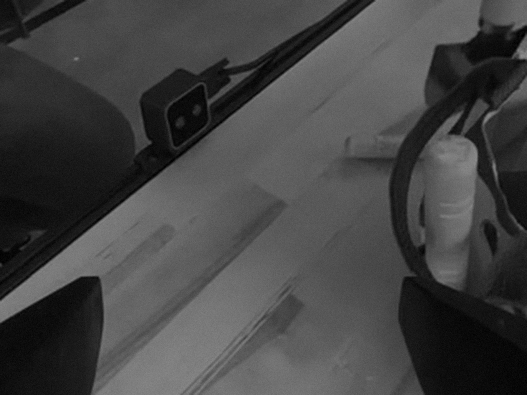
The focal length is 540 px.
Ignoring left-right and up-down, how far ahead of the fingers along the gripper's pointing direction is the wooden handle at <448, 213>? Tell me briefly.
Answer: Roughly 8.5 centimetres ahead of the tips.
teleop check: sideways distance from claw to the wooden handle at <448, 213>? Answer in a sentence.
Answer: It's 7.6 centimetres to the right.
